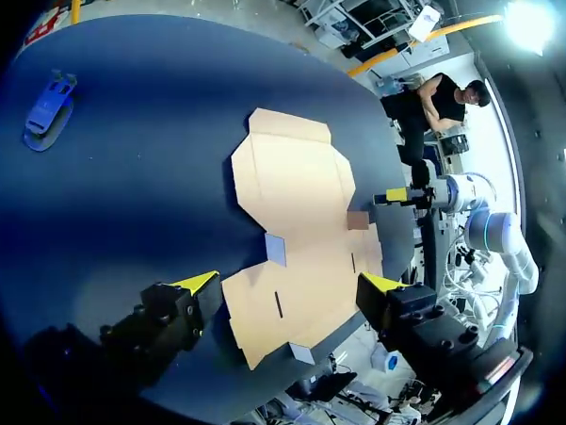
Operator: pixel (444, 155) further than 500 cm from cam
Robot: No
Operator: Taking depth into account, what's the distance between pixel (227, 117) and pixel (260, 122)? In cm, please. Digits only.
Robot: 5.3
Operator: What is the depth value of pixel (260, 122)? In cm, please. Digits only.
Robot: 27.6
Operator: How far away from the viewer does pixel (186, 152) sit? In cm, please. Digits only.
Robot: 20.8
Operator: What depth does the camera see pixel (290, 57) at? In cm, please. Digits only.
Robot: 34.6
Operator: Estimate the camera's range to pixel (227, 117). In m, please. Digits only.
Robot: 0.245
